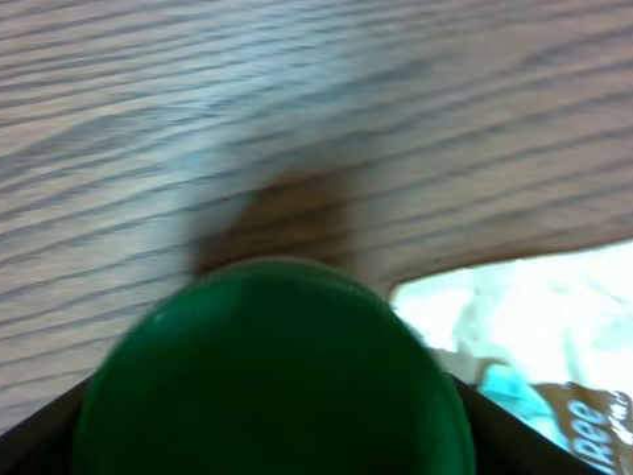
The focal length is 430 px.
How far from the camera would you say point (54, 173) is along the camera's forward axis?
139 millimetres

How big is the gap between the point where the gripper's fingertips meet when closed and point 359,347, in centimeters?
3.4

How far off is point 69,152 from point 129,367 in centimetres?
10.2

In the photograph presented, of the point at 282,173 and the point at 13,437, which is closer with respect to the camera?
the point at 13,437

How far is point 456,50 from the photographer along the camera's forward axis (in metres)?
0.143

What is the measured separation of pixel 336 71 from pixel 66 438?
0.124 metres

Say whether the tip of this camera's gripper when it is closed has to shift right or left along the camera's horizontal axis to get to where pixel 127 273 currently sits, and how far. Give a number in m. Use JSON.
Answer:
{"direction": "left", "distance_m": 0.060}

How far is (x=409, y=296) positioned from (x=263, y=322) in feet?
0.305

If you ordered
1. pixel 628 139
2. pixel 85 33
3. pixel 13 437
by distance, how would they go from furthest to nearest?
pixel 628 139 → pixel 85 33 → pixel 13 437

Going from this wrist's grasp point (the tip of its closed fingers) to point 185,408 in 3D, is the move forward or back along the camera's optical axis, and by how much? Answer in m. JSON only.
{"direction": "back", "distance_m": 0.030}

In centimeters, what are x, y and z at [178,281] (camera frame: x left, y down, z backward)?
(5.0, 1.6, -15.0)

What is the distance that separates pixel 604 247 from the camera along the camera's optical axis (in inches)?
6.29

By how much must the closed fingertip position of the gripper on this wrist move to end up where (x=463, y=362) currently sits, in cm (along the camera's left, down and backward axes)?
(-5.8, 0.8, -5.6)

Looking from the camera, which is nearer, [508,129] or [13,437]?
[13,437]

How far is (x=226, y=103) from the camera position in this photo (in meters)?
0.140

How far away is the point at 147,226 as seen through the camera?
14.5 centimetres

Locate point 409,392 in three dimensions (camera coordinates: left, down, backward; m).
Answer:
(-0.015, 0.025, -0.069)

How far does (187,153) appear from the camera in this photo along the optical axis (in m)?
0.142

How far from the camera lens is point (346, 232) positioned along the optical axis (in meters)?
0.152

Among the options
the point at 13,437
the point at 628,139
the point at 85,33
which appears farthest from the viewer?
the point at 628,139

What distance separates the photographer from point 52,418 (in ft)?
0.216

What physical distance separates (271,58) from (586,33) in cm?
10.3

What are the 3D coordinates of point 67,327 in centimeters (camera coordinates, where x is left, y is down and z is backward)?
(9.2, 3.3, -15.0)

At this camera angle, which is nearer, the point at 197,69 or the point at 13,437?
the point at 13,437

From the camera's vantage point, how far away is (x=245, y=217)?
14.8 centimetres

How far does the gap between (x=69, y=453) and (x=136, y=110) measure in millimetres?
107

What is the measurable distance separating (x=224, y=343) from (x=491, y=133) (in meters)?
0.122
